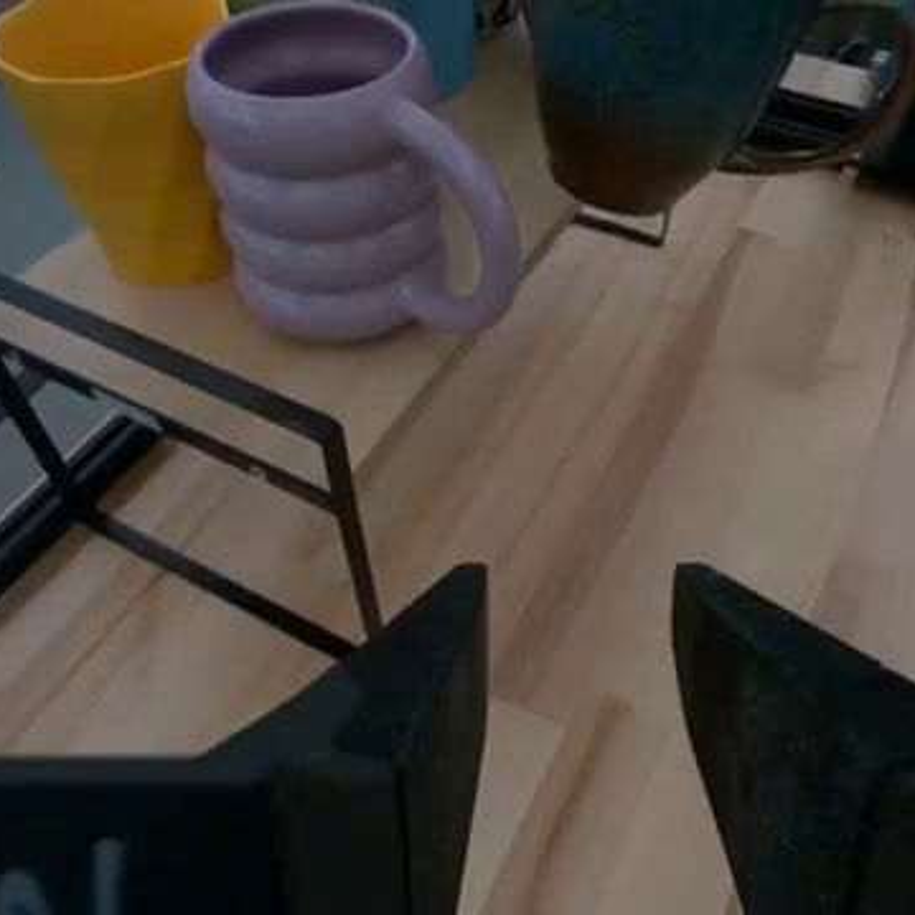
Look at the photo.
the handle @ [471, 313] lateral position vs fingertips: 3 centimeters left
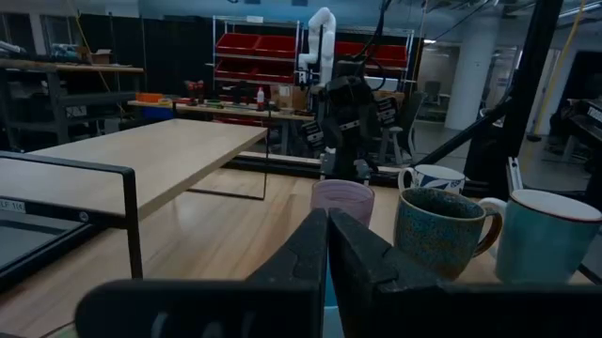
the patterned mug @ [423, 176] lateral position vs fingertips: 18 centimeters right
